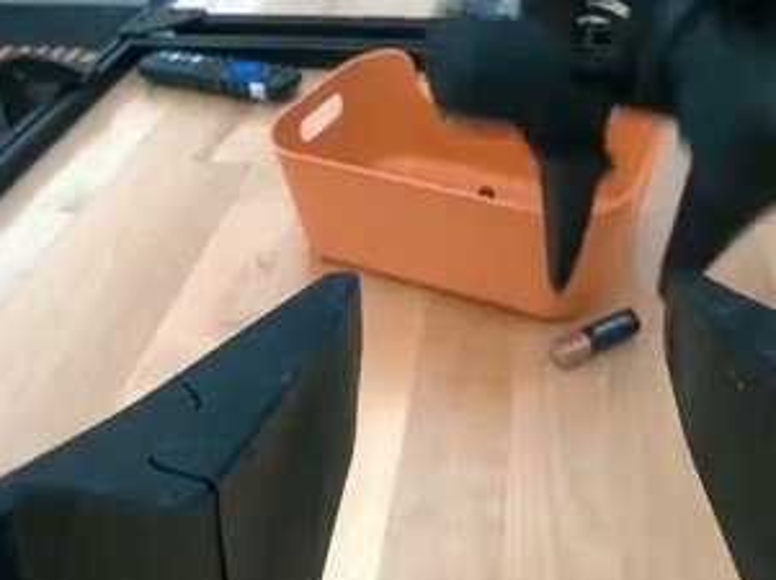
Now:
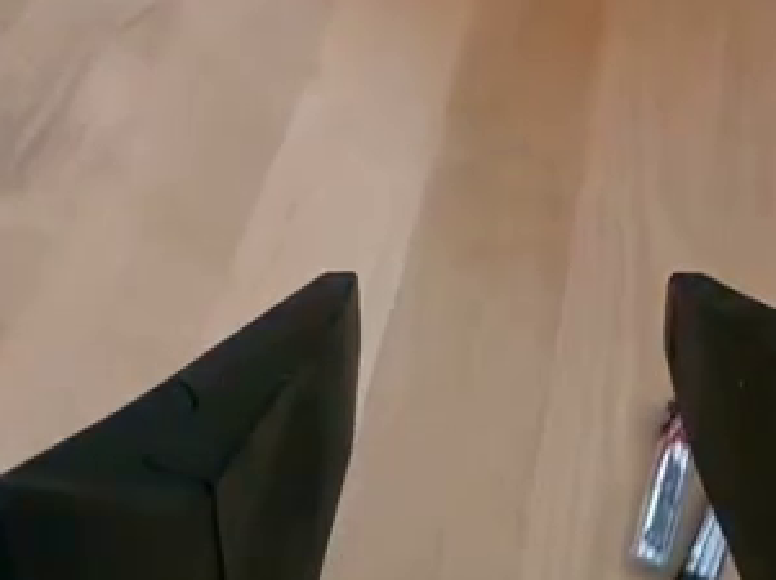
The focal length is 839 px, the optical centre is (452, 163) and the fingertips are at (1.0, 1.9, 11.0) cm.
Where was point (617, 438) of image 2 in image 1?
out of view
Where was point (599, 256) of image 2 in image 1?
[524, 557]
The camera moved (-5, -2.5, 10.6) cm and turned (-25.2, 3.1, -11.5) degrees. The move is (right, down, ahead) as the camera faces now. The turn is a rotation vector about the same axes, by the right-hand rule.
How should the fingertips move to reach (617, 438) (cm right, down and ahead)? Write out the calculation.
In image 1: out of view, so can't triangulate
Depth by eye ≈ 21.9 cm
Right of the camera = (x − centre x) × depth / focal length = (617 − 452) × 21.9 / 839 = 4.3 cm
Down from the camera = (y − centre y) × depth / focal length = (438 − 163) × 21.9 / 839 = 7.2 cm
From the fingertips = (right, down, depth) − fingertips = (4.3, 7.2, 21.9) − (1.0, 1.9, 11.0) = (3.3, 5.3, 10.9) cm
Would the fingertips close on that exact spot? no
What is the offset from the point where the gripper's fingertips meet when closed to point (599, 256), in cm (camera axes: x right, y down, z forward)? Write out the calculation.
In image 1: (524, 557)
Lens distortion: small
Without the rotation = (524, 557) rotated by (25.2, -3.1, 11.5) degrees = (436, 166)
Shift in x = 436 − 599 = -163 px
Pixels from centre = 436 − 452 = -16 px
Depth = (focal length × move right − pixels from centre × move ahead) / shift = (839 × (-5) − (-16) × 10.6) / (-163) = (-4195 − (-169.6)) / (-163) = -4025.4 / (-163) = 24.7 cm
Right of the camera = (x − centre x) × depth / focal length = (599 − 452) × 24.7 / 839 = 4.3 cm
Down from the camera = (y − centre y) × depth / focal length = (256 − 163) × 24.7 / 839 = 2.7 cm
From the fingertips = (right, down, depth) − fingertips = (4.3, 2.7, 24.7) − (1.0, 1.9, 11.0) = (3.3, 0.8, 13.7) cm
Would the fingertips close on that exact spot? no
